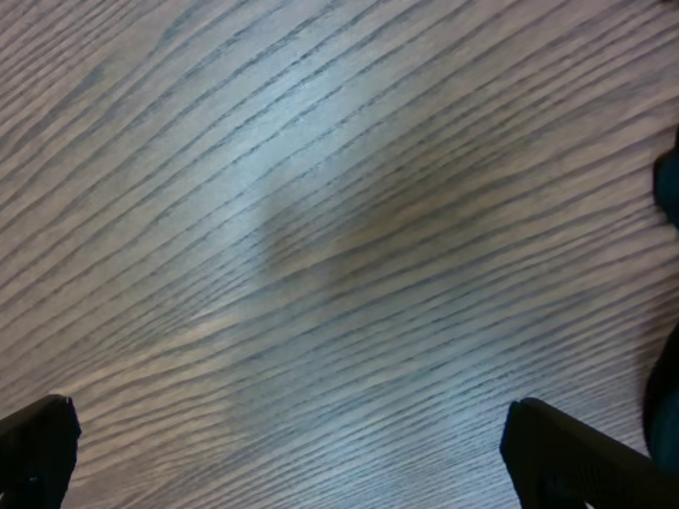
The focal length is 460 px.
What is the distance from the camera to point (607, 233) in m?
0.20

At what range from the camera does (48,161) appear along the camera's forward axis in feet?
0.66

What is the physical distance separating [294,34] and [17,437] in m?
0.17

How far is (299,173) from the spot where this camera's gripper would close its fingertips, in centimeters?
12.7

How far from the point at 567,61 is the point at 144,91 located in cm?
17.4

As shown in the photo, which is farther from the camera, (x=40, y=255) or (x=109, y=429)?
(x=109, y=429)

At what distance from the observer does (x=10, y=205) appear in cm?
20.5

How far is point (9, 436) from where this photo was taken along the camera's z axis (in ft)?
0.22

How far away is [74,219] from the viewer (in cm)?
20.6

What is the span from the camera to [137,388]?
0.23m

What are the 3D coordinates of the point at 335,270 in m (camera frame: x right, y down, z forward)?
(-0.002, 0.007, 0.210)

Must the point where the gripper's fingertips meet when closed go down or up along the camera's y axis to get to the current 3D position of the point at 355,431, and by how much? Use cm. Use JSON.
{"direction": "down", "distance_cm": 5.4}

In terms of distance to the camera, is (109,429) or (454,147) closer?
(454,147)

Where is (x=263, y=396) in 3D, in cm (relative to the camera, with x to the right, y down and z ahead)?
(-3.8, 7.1, 22.6)

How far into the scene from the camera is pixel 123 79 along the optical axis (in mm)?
191

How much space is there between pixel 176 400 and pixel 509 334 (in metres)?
0.17

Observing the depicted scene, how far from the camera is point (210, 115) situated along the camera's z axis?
19.4 cm

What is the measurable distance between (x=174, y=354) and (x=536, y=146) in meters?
0.19

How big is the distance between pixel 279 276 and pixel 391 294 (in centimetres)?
5.2

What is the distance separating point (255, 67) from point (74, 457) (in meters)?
0.16

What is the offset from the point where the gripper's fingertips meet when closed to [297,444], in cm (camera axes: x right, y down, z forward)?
(-1.1, 6.2, 13.8)

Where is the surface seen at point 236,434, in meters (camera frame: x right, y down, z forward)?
(-0.053, 0.093, 0.232)

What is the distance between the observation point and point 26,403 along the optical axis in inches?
9.10

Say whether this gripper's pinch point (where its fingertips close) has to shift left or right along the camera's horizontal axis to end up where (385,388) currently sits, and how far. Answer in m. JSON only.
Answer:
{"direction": "right", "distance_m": 0.032}
